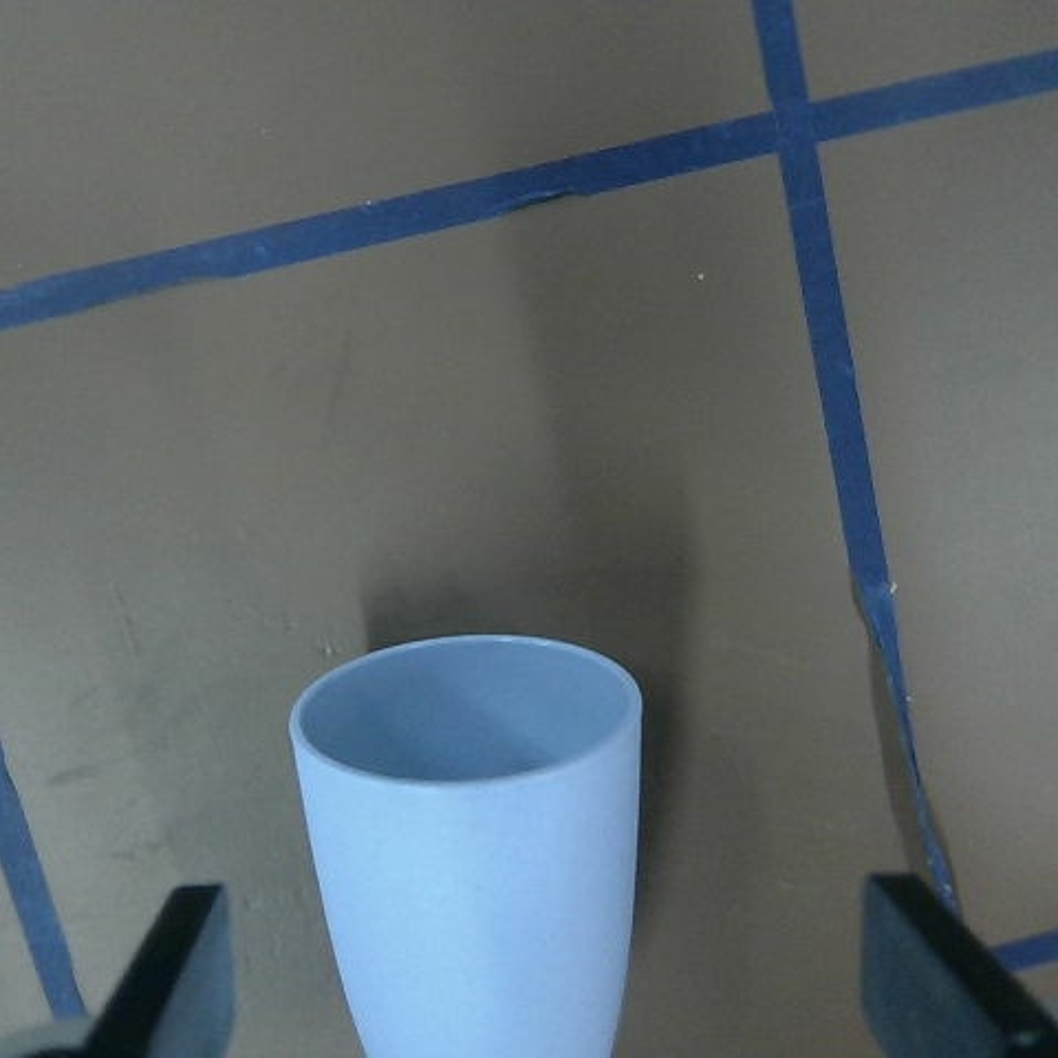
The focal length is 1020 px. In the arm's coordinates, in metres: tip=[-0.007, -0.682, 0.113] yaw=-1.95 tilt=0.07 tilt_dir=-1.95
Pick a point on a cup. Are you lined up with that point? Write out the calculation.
Cup: at (470, 761)
Spot straight below the gripper: (513, 811)
Error right in the picture ≈ -0.004 m
Error up in the picture ≈ -0.012 m, after correcting for the viewing angle (in raw pixels, the point is above the landing spot)
Picture right, in the arm's axes = (cos(yaw), sin(yaw)) = (cos(-1.95), sin(-1.95)) = (-0.370, -0.929)
Picture up, in the arm's axes = (-sin(yaw), cos(yaw)) = (0.929, -0.370)
Move = error right × picture right + error up × picture up = -0.004 × (-0.370, -0.929) + (-0.012) × (0.929, -0.370) = (-0.010, 0.008) m
Goal = tip + move = (-0.007, -0.682) + (-0.010, 0.008) = (-0.017, -0.674) m
Length of the move = √((-0.010)² + 0.008²) = 0.013 m
Lined up (within 0.02 m)? 0.013 < 0.02, so yes
